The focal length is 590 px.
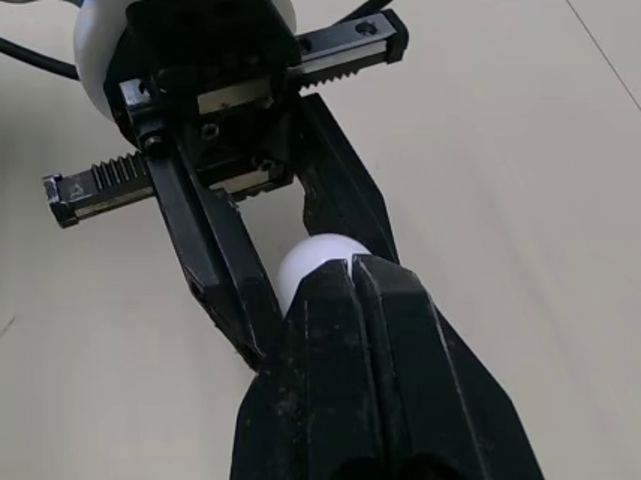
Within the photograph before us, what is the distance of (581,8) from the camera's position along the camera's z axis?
37.8cm

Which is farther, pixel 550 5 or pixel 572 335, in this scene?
pixel 550 5

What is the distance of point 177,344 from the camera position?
251 mm

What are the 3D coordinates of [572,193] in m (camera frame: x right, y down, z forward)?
(0.129, -0.024, 0.300)

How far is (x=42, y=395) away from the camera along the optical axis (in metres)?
0.239

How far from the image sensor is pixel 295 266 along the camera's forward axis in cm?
12.7

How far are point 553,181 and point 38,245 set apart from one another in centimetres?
26.0

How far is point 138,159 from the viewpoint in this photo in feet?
0.523

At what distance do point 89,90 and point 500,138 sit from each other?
8.82 inches

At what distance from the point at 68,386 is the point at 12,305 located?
1.97 inches

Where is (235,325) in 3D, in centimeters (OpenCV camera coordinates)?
(-1.8, 1.8, 12.1)

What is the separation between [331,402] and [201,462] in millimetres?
184

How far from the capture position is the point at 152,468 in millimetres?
226

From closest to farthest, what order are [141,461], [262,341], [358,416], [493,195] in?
[358,416], [262,341], [141,461], [493,195]

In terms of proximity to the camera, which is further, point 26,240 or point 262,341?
point 26,240

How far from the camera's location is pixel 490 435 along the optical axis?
0.204 feet

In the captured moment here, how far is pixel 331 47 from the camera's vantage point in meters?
0.151

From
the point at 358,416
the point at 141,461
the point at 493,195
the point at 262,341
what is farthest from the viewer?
the point at 493,195

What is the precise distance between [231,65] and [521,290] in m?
0.187

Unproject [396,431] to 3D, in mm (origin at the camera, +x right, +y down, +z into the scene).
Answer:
(8, 20, 62)

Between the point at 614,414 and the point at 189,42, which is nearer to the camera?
the point at 189,42

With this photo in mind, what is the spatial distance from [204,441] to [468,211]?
0.537 ft

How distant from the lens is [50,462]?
0.741 feet
